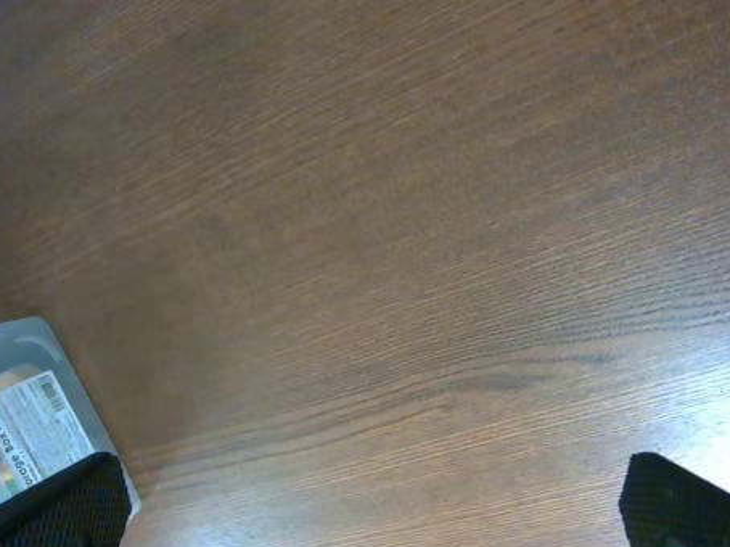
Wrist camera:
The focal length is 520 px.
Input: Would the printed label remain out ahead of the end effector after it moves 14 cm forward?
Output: yes
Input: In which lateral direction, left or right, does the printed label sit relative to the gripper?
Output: left
